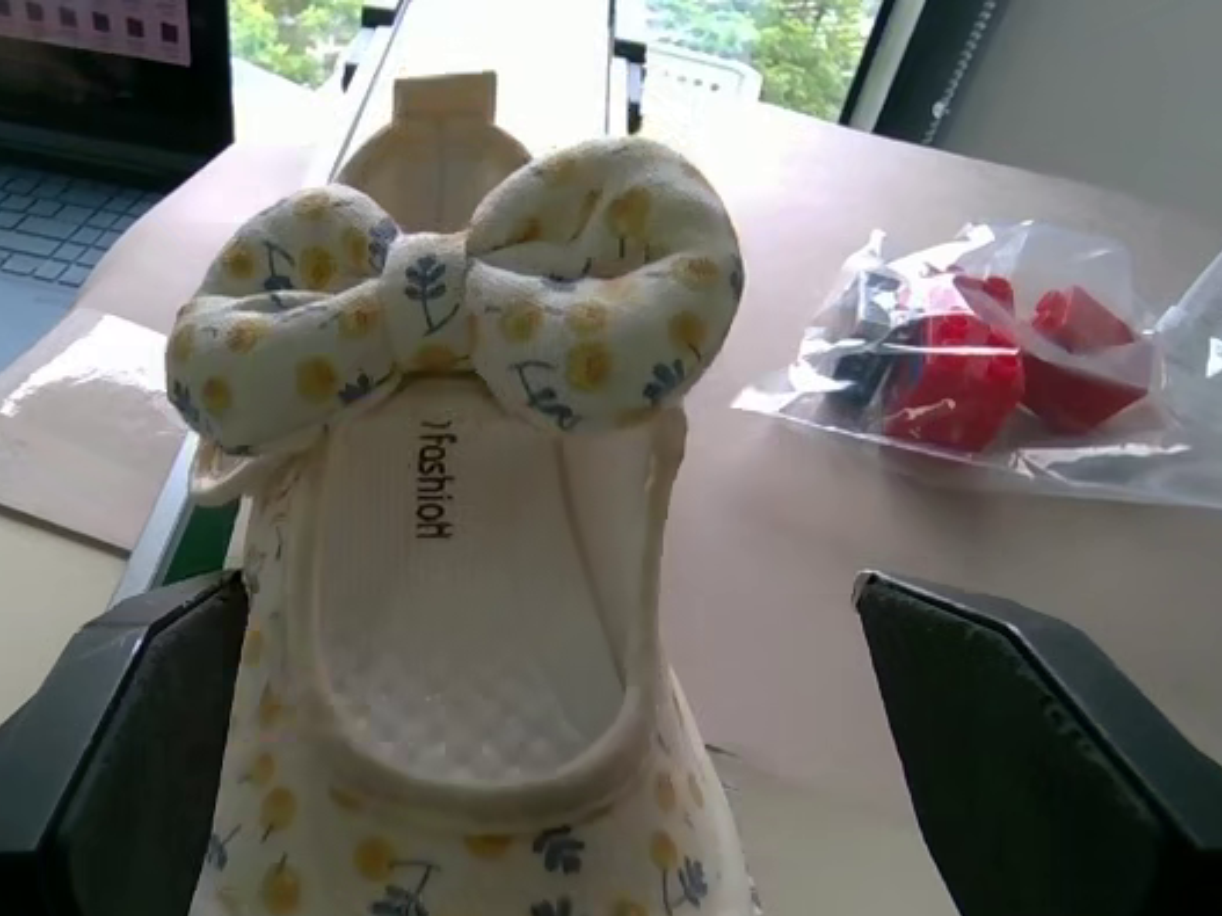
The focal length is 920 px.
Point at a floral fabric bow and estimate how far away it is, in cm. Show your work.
Pixel: (587, 288)
Edge pixels: (167, 358), (741, 260)
Span in the image = sqrt((741 - 167)^2 + (358 - 260)^2) = 582 px
Actual span: about 7.3 cm
Depth = focal length * actual span / span in the image = 920 * 7.3 / 582 = 11.5 cm
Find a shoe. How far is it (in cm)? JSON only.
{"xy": [474, 856], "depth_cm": 11.0}
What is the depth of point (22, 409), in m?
0.27
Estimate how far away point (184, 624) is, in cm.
8.3
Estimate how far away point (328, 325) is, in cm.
12.0
